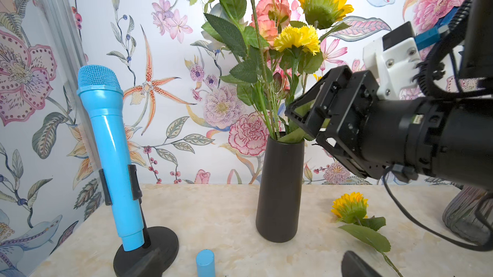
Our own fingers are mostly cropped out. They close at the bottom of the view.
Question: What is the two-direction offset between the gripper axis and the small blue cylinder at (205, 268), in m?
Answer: Go 0.075 m to the left and 0.191 m down.

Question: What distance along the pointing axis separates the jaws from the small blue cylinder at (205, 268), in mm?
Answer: That'd be 124 mm.

